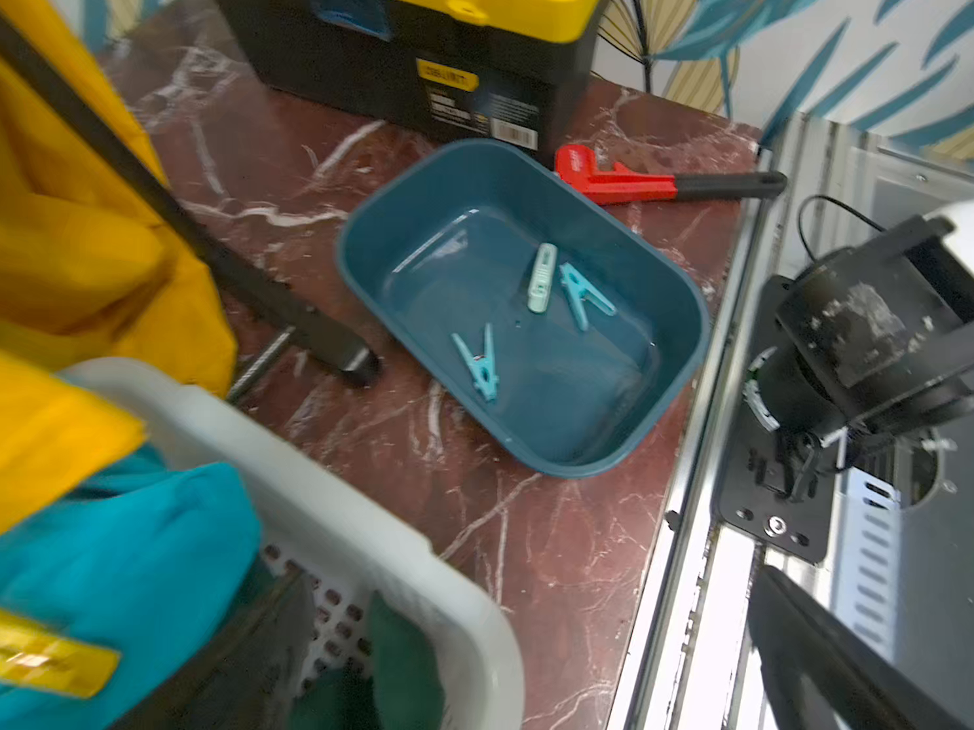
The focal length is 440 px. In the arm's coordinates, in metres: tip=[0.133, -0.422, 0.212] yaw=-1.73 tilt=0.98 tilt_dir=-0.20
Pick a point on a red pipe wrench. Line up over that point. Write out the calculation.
Red pipe wrench: pixel (624, 179)
Spot straight below the gripper: (512, 592)
Offset right in the picture ≈ 0.098 m
Offset up in the picture ≈ 0.312 m
Picture right, in the arm's axes = (cos(yaw), sin(yaw)) = (cos(-1.73), sin(-1.73)) = (-0.159, -0.987)
Picture up, in the arm's axes = (-sin(yaw), cos(yaw)) = (0.987, -0.159)
Move = offset right × picture right + offset up × picture up = 0.098 × (-0.159, -0.987) + 0.312 × (0.987, -0.159) = (0.292, -0.146) m
Goal = tip + move = (0.133, -0.422) + (0.292, -0.146) = (0.425, -0.568) m
Distance to move = √(0.292² + (-0.146)²) = 0.326 m
Lined up to begin with (within 0.02 m)? 0.326 ≥ 0.02, so no
